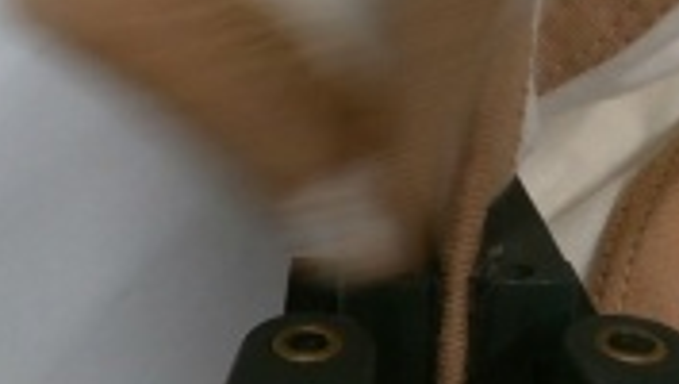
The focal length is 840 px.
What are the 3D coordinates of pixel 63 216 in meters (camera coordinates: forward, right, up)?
(0.120, -0.039, -0.004)

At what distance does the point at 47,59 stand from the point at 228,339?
0.052 meters

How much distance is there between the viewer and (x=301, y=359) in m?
0.071

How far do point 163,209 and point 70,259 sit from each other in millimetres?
14

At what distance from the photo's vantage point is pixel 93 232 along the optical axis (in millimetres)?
120

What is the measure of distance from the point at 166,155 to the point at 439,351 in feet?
0.191

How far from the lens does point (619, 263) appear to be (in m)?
0.102

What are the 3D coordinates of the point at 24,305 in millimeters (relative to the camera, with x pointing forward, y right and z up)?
(115, -43, -16)

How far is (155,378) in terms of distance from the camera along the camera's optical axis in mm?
112

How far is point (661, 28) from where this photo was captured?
3.98 inches

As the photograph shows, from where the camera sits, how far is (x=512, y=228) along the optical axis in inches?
3.34

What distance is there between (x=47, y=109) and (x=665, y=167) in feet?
0.292

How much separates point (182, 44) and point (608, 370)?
1.86 inches

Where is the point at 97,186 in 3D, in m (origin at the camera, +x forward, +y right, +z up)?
(0.122, -0.035, 0.001)

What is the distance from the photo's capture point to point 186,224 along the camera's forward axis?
12.1 centimetres

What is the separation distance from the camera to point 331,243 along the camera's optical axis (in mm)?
84

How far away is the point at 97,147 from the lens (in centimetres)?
12.4
